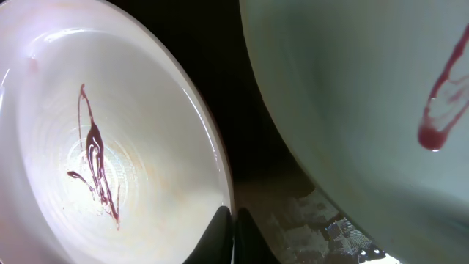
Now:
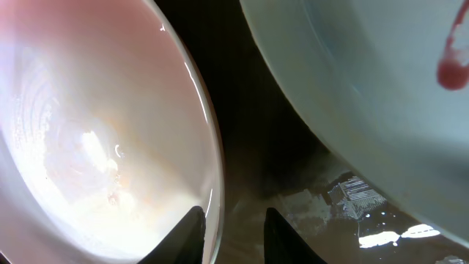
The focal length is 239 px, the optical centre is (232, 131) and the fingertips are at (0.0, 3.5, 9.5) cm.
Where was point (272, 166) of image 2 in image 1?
[275, 202]
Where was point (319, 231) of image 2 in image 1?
[317, 263]
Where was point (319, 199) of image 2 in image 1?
[318, 234]
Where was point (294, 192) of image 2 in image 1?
[295, 227]
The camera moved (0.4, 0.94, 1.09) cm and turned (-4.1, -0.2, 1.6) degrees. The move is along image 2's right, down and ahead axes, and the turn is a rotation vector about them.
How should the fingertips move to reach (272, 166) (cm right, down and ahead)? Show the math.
Same point in image 1: (275, 202)
Lens distortion: small
Without the rotation = (275, 202) rotated by (4.1, 0.2, -1.6) degrees = (277, 183)
Disparity in y = 183 − 166 = 17 px
Pixels from centre = 183 − 131 = 52 px
Depth = (focal length × move down − pixels from centre × move ahead) ÷ disparity = (239 × 0.94 − 52 × 1.09) ÷ 17 = (224.66 − 56.68) ÷ 17 = 167.98 ÷ 17 = 9.9 cm
Right of the camera = (x − centre x) × depth ÷ focal length = (272 − 232) × 9.9 ÷ 239 = 1.7 cm
Down from the camera = (y − centre y) × depth ÷ focal length = (166 − 131) × 9.9 ÷ 239 = 1.4 cm
From the fingertips = (right, down, depth) − fingertips = (1.7, 1.4, 9.9) − (0.0, 3.5, 9.5) = (1.7, -2.1, 0.4) cm
Is that point where the fingertips would close? maybe
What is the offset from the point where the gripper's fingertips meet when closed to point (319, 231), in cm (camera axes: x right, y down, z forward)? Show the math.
Same point in image 1: (317, 263)
Lens distortion: small
Without the rotation = (317, 263) rotated by (4.1, 0.2, -1.6) degrees = (318, 239)
Disparity in y = 239 − 231 = 8 px, too small to triangulate
Depth ≈ 10.3 cm
Right of the camera = (x − centre x) × depth ÷ focal length = (319 − 232) × 10.3 ÷ 239 = 3.7 cm
Down from the camera = (y − centre y) × depth ÷ focal length = (231 − 131) × 10.3 ÷ 239 = 4.3 cm
From the fingertips = (right, down, depth) − fingertips = (3.7, 4.3, 10.3) − (0.0, 3.5, 9.5) = (3.7, 0.8, 0.8) cm
Is that point where the fingertips would close? maybe
